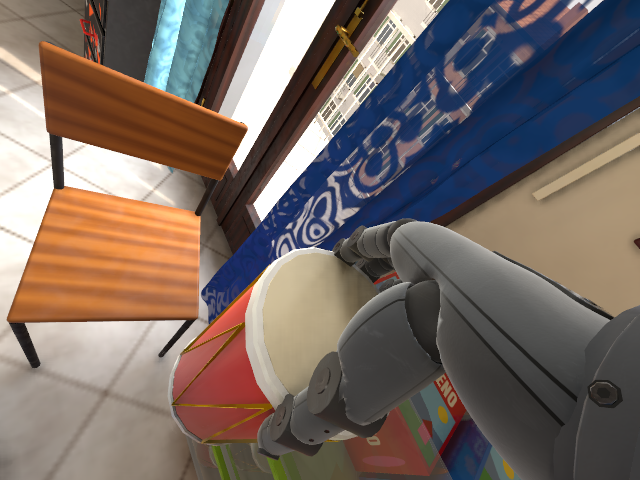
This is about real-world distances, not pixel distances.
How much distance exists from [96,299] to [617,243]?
1.021 m

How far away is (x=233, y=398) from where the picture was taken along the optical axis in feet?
0.527

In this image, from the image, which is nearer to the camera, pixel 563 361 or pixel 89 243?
pixel 563 361

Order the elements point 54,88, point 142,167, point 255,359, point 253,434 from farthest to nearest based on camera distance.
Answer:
1. point 142,167
2. point 54,88
3. point 253,434
4. point 255,359

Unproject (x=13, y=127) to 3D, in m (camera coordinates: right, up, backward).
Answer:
(-1.241, 0.455, -1.120)

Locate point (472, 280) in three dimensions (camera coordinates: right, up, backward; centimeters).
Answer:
(4.0, -1.1, -7.2)

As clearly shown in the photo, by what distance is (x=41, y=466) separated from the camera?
738 millimetres

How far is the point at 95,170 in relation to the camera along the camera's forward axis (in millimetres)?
1224

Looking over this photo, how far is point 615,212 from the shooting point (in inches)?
18.13

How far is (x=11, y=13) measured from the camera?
54.29 inches

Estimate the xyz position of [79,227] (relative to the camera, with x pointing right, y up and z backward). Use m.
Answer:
(-0.586, 0.030, -0.674)

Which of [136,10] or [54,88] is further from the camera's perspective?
[136,10]

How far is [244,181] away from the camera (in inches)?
47.61

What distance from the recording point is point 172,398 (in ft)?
0.812

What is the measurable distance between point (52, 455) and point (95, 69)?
3.250ft

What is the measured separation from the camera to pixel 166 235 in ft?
2.594

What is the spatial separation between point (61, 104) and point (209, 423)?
2.089 ft

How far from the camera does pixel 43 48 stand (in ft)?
1.440

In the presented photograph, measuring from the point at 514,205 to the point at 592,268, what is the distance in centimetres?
16.4

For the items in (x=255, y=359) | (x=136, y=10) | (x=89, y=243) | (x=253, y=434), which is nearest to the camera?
(x=255, y=359)

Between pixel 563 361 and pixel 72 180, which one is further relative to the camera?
pixel 72 180

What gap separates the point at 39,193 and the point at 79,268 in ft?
2.338

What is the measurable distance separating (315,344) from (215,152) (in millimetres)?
638
